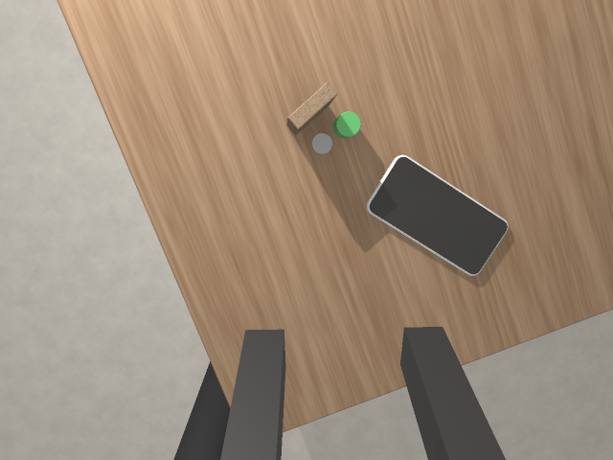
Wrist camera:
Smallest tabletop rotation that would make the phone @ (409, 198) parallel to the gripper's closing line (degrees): 33 degrees
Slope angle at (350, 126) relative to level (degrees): 0 degrees
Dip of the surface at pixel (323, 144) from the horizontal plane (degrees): 0 degrees
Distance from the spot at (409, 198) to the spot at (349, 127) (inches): 3.8 inches
